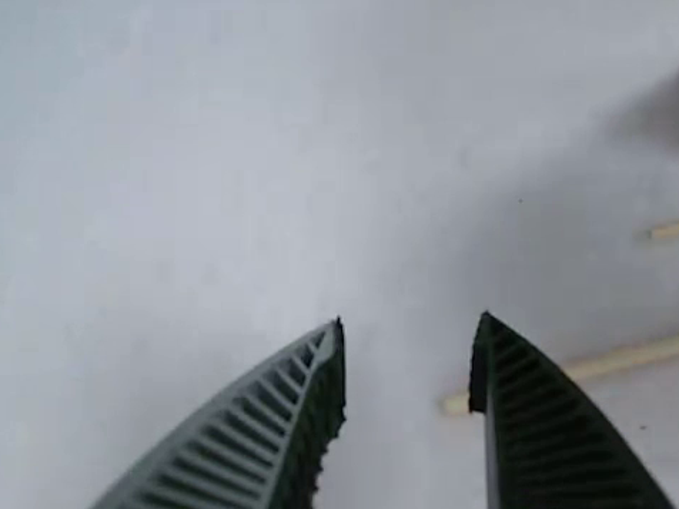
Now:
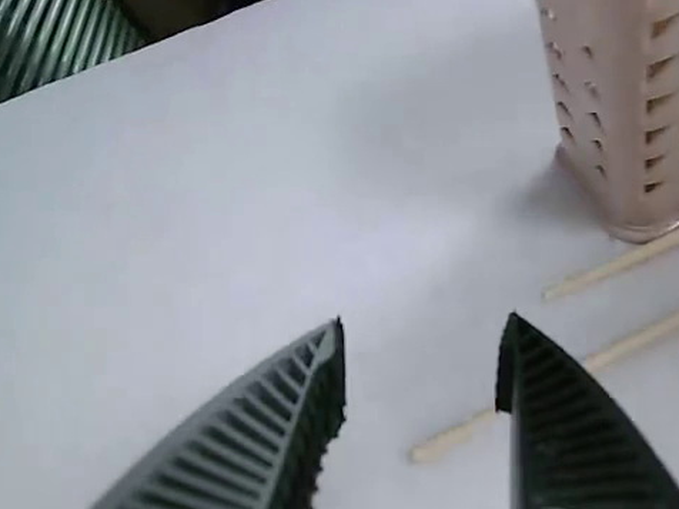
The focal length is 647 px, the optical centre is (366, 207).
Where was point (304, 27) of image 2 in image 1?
out of view
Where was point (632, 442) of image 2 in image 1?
on the gripper
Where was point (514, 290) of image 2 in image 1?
[609, 224]
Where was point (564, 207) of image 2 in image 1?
out of view
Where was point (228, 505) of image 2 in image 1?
on the gripper
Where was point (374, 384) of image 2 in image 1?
[406, 311]
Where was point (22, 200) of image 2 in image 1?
[10, 26]
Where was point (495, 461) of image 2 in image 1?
hidden
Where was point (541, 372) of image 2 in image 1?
on the gripper
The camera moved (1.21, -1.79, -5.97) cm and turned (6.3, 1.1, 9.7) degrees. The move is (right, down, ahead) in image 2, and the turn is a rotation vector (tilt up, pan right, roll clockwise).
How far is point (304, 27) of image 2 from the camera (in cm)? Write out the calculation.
Match in image 1: out of view, so can't triangulate
Depth by eye ~ 38.6 cm
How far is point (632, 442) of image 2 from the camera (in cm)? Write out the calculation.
Match in image 1: it moves with the camera, so can't triangulate
Depth by eye ~ 9.4 cm
